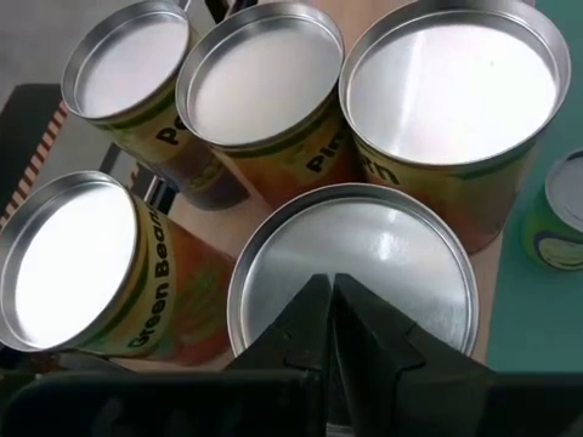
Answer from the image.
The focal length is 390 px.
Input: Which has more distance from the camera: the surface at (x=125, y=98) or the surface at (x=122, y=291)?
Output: the surface at (x=125, y=98)
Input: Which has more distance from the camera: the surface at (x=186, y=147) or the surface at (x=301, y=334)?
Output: the surface at (x=186, y=147)
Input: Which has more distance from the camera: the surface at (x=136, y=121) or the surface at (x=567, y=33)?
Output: the surface at (x=567, y=33)
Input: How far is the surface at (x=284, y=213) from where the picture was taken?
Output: ~0.125 m
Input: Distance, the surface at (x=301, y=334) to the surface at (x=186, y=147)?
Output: ~0.141 m
